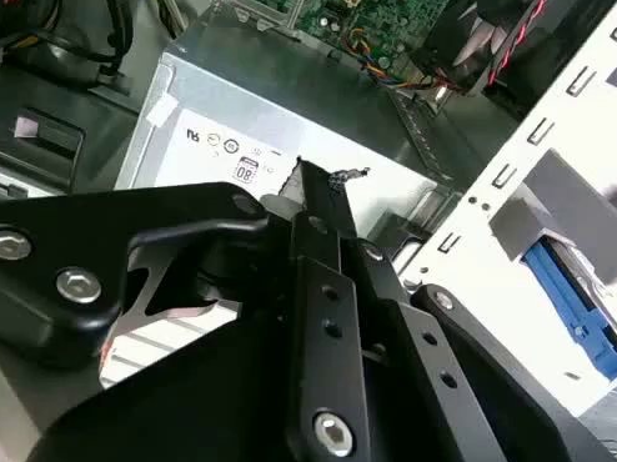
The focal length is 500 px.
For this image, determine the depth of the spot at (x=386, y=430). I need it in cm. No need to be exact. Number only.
8
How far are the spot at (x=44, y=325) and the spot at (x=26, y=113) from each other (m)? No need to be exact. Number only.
0.18
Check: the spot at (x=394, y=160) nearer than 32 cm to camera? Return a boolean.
True
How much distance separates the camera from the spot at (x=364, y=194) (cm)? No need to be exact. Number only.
23
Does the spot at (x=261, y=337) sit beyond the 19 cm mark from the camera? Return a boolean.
False
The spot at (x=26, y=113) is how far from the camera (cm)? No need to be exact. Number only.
21
